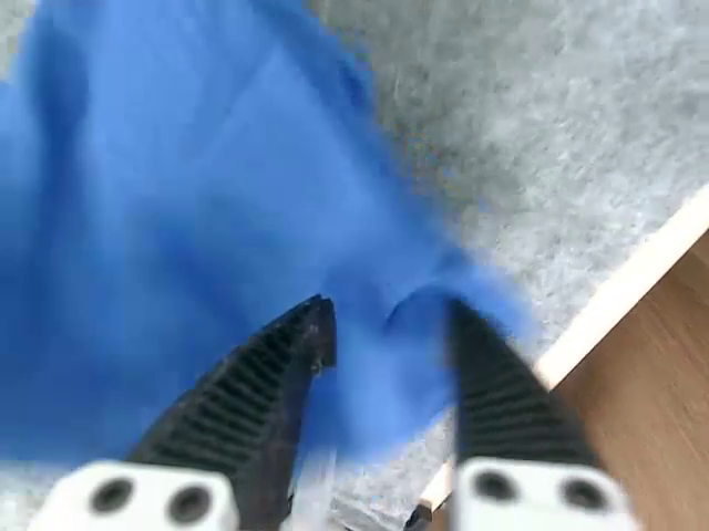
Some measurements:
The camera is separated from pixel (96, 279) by 6.7 inches.
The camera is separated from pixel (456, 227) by 6.4 inches.
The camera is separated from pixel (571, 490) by 3.1 inches.
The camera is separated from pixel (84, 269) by 6.7 inches.
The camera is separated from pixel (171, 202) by 6.4 inches.
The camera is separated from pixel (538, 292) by 6.7 inches.
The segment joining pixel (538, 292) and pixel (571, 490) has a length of 4.0 inches.
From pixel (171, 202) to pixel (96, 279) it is 1.5 inches.
